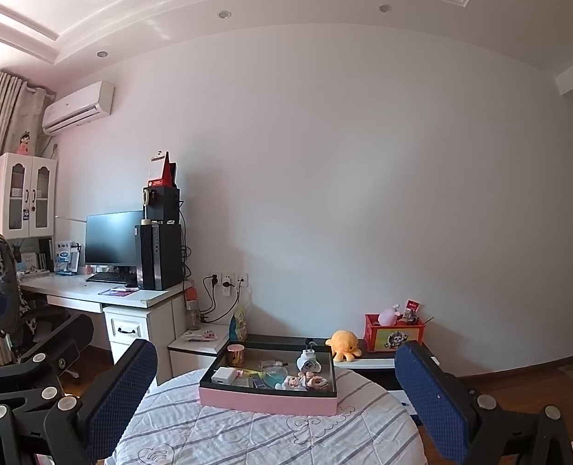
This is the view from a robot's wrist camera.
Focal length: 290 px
Of the round table at pixel (269, 463) and the pink tray at pixel (267, 401), the one in front from the camera's view is the round table.
The photo places point (194, 51) at a depth of 1.795 meters.
The segment joining point (194, 51) and the pink tray at pixel (267, 401) has a length of 2.279 meters.
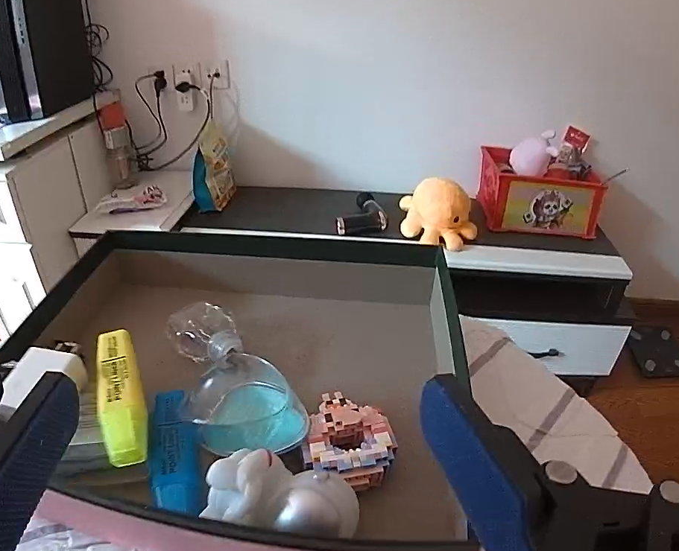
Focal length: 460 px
Of the dark low cabinet at pixel (299, 204) and point (261, 323), the one in front from the camera's view is point (261, 323).
The photo places the blue highlighter at pixel (171, 449) at a depth of 0.230 meters.
The segment joining the white toy at pixel (277, 494) and the orange plush octopus at pixel (437, 207) has a length of 0.935 meters.
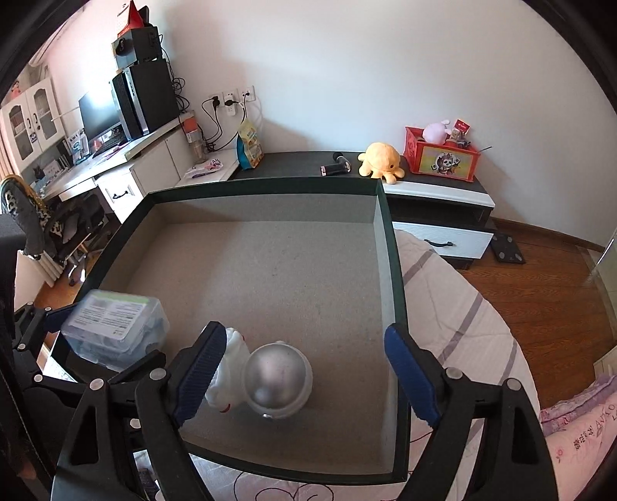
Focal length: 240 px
Of the silver dome helmet at pixel (265, 375) and the striped white bedspread at pixel (455, 308), the one in front from the camera's view is the silver dome helmet.
The photo places point (471, 159) at a depth of 0.786 meters.
The segment joining point (339, 309) and the silver dome helmet at pixel (265, 375) has a length of 0.089 meters.
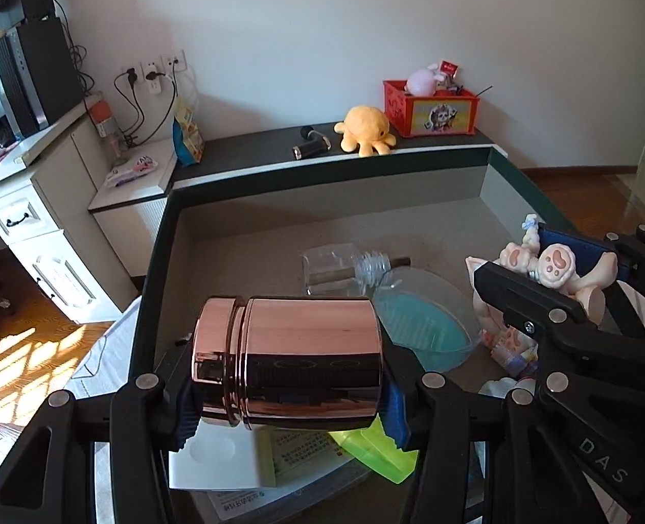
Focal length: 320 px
Of point (105, 154) and the rose-gold metal canister at pixel (294, 357), the one in front from the camera's view is the rose-gold metal canister at pixel (294, 357).
The photo places point (27, 293) at a depth of 1.073 meters.
The segment joining point (246, 155) and the rose-gold metal canister at pixel (294, 357) has a length of 1.021 meters.
